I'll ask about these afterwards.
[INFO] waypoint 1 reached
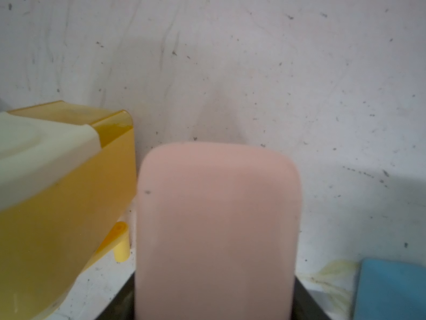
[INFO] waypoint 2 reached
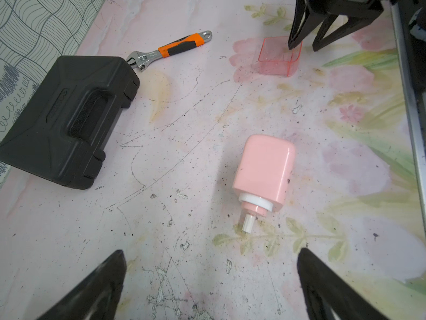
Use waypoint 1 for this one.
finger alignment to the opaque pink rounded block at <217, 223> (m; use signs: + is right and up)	[+0.00, +0.05]
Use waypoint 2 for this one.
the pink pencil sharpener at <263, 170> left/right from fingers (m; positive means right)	+0.05
